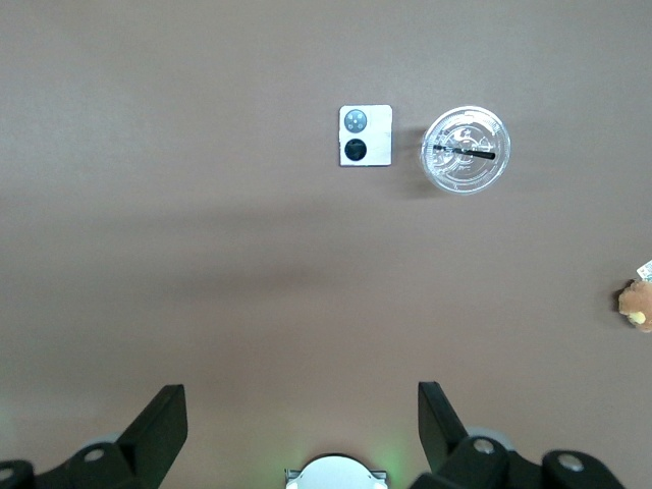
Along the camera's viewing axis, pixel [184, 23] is 554mm out.
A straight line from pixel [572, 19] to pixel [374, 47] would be 265mm long.
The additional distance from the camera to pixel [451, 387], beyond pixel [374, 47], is 119mm.
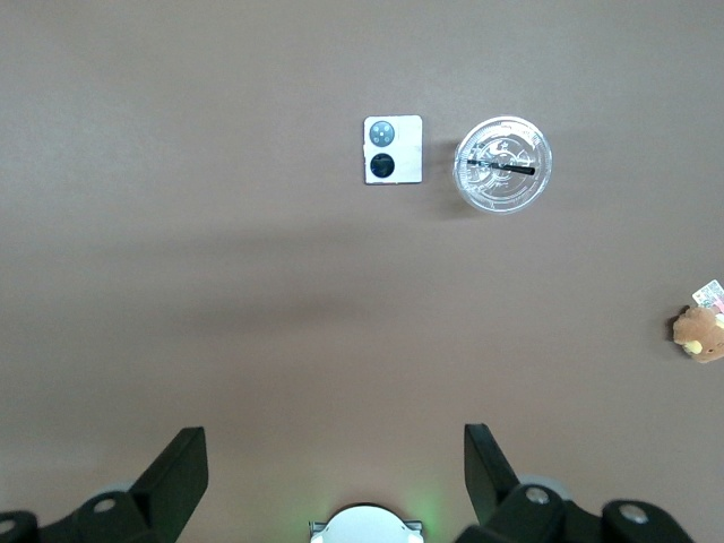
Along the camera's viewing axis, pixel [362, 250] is 611mm out.
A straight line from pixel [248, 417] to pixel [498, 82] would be 600mm long.
